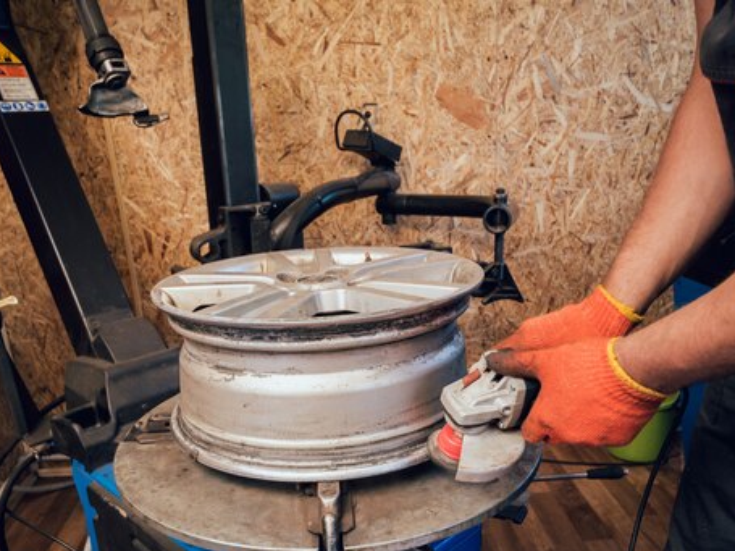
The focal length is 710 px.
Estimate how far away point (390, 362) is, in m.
0.944
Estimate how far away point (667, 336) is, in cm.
82.1
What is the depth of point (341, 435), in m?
0.931
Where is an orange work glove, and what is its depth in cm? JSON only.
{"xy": [580, 395], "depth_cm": 86.5}
